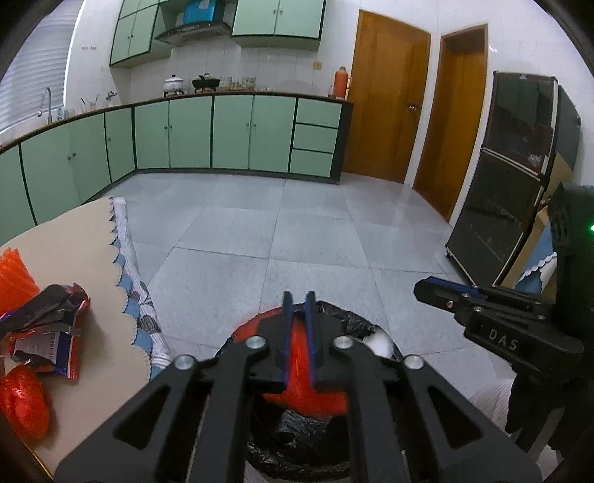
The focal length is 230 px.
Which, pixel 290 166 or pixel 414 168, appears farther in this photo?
pixel 414 168

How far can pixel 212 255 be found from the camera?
1.014 metres

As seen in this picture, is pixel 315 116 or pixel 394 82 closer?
pixel 315 116

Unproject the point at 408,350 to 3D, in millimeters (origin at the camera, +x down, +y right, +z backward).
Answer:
(383, 391, -686)

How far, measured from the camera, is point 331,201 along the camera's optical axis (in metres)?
1.703

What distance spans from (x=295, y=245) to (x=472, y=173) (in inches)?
64.94

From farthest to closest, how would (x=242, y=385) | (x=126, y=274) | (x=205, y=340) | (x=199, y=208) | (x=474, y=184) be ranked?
(x=199, y=208) → (x=474, y=184) → (x=205, y=340) → (x=126, y=274) → (x=242, y=385)

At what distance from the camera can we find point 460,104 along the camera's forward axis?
1.548 metres

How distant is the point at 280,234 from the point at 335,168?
1.065 m

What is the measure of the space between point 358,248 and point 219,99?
66.14 inches

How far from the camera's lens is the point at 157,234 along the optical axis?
3.575 feet

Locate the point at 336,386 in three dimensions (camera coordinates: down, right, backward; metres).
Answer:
(0.048, 0.012, -0.065)

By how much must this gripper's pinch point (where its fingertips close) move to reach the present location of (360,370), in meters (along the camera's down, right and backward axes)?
(0.005, 0.019, 0.069)

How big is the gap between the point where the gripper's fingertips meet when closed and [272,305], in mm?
720

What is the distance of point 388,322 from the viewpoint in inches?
31.28

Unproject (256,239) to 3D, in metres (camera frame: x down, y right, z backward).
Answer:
(-0.020, -0.219, -1.167)

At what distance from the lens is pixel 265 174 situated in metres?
2.009

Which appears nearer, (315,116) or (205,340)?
(205,340)

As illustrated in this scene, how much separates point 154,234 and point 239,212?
54.6 centimetres

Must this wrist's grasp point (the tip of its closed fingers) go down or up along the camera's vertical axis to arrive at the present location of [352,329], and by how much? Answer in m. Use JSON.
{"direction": "down", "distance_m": 0.133}

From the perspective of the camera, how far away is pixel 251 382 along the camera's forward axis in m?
0.064

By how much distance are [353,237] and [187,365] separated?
128.1 cm

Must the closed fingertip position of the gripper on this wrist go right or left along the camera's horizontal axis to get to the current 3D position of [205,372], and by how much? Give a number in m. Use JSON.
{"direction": "left", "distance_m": 0.033}

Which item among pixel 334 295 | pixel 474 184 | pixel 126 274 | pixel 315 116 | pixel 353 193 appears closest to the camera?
pixel 126 274

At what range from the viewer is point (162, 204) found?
54.35 inches

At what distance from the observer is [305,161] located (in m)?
1.937

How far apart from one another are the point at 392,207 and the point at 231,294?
148.4 cm
